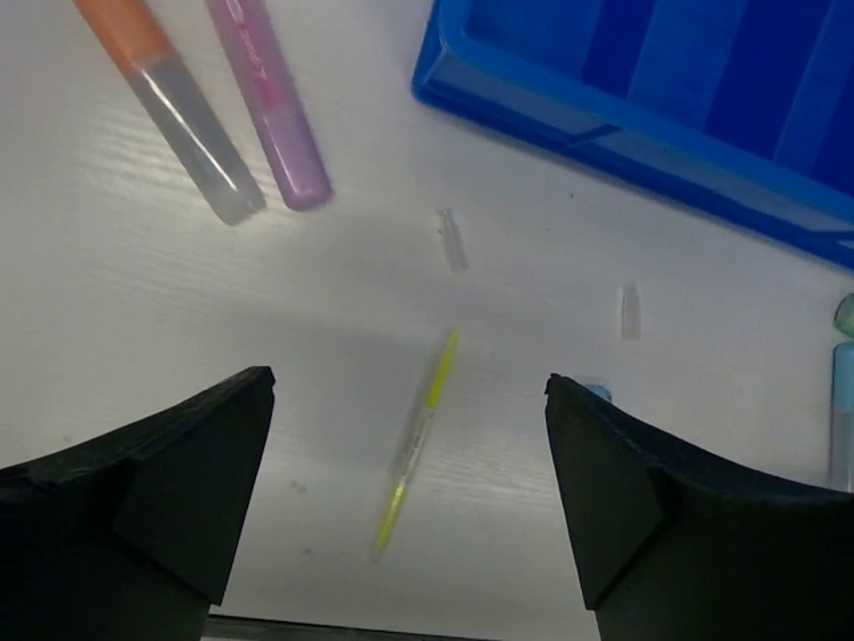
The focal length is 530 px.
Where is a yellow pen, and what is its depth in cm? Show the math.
Pixel: (404, 468)
Edges: (374, 557), (453, 327)
Span in pixels = √((453 - 374)² + (557 - 327)²) = 243 px
Physical span ≈ 14.3 cm
Distance = focal length · physical span / span in pixels = 530 · 14.3 / 243 = 31.2 cm
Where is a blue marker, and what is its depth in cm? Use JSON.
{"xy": [843, 354], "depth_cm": 34.4}
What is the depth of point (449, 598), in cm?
32.3
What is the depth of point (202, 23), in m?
0.239
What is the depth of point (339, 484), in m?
0.294
